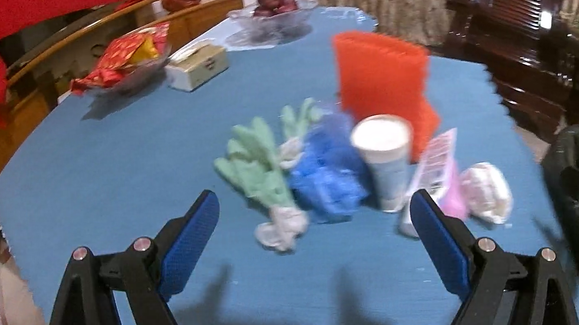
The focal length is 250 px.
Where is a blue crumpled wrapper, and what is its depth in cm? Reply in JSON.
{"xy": [327, 173], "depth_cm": 23.0}
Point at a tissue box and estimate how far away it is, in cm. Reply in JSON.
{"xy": [196, 66], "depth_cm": 44.8}
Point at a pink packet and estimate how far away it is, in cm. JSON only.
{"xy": [440, 164], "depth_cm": 24.0}
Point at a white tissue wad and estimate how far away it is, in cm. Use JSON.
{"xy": [488, 191], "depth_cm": 18.9}
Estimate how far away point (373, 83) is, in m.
0.230
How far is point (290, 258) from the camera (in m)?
0.198
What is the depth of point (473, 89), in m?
0.404
